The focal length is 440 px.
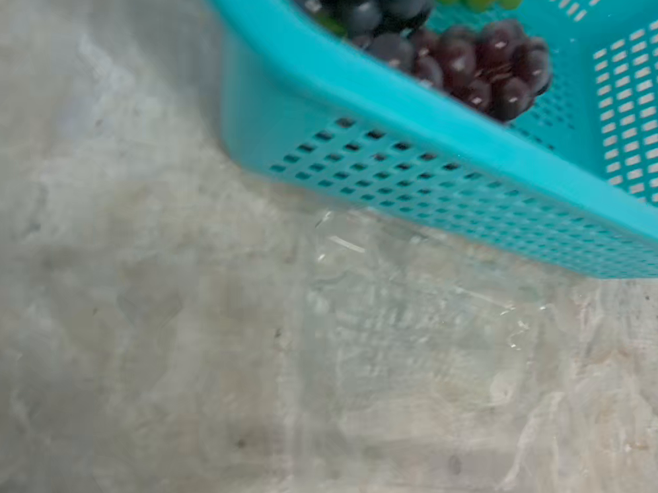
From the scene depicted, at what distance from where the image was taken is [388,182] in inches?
6.95

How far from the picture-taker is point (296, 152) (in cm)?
16.4

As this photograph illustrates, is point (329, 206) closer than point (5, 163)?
No

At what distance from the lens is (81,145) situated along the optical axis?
0.173 m

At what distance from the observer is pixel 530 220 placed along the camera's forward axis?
0.193 meters

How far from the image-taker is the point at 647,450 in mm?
288

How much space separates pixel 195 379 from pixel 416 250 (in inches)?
4.96

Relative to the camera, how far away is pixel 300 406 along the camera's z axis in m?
0.181

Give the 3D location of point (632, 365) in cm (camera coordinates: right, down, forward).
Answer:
(23.2, 8.4, 30.6)

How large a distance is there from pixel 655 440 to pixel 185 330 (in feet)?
1.125

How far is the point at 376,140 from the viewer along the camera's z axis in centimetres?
14.0

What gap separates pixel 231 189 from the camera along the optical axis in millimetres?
195

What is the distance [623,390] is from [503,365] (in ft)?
0.428

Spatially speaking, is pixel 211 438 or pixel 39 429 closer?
pixel 39 429

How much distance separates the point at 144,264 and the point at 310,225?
71 mm

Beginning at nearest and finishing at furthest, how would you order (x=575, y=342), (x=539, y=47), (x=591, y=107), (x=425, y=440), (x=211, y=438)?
1. (x=211, y=438)
2. (x=425, y=440)
3. (x=539, y=47)
4. (x=575, y=342)
5. (x=591, y=107)

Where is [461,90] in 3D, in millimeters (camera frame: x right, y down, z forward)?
(58, -62, 196)

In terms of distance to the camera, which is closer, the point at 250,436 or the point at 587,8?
the point at 250,436

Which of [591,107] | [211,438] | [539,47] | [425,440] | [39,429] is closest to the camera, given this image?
[39,429]

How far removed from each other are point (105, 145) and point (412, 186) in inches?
4.46

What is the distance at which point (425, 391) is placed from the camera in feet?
0.697

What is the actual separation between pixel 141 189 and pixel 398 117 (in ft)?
0.372

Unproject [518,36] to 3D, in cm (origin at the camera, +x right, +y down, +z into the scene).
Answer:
(9.4, -9.5, 22.3)
